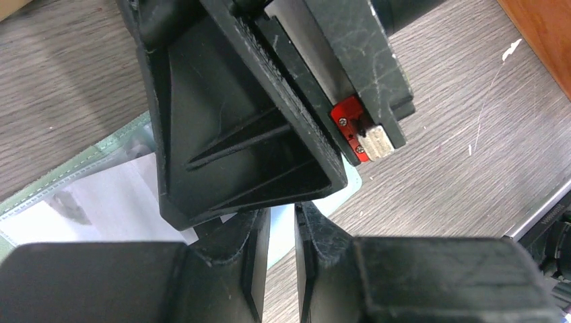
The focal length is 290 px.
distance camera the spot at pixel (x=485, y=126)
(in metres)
0.230 m
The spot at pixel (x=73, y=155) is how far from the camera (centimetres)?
12.1 cm
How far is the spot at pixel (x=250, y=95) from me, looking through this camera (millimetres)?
84 mm
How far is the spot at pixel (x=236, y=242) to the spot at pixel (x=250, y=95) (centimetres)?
4.2 cm
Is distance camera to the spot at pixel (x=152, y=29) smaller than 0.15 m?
yes
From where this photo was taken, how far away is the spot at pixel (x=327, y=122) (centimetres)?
7.6 cm
